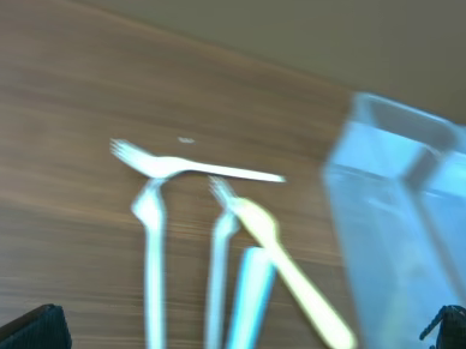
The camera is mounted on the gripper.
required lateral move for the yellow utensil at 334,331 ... right
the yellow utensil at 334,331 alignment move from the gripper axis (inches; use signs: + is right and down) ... (2.4, 6.1)
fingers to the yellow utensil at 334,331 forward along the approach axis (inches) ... 5.7
